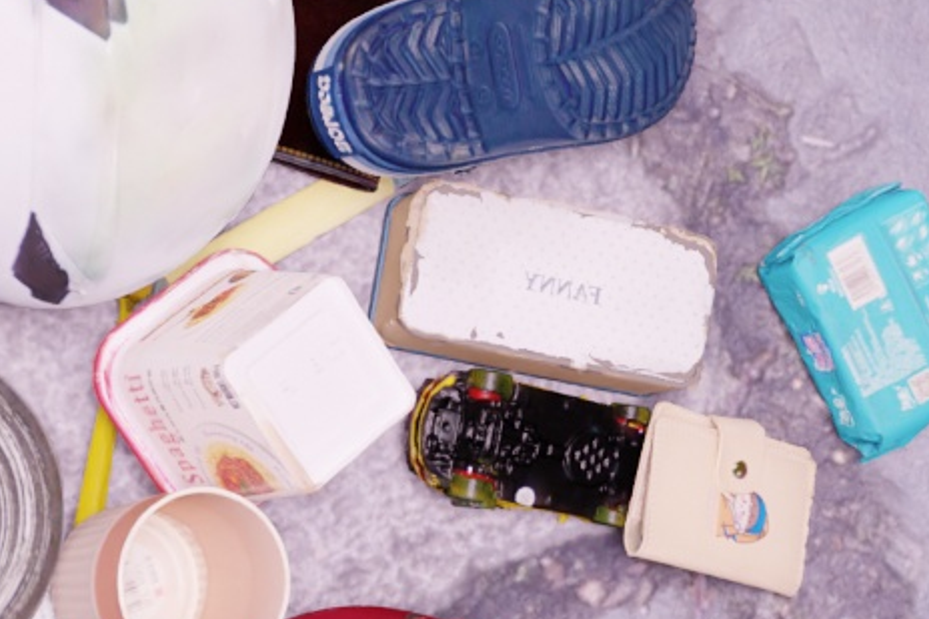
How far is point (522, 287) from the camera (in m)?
0.923
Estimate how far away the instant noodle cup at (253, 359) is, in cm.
87.6
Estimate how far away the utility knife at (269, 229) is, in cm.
95.1
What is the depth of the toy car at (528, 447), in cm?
95.7
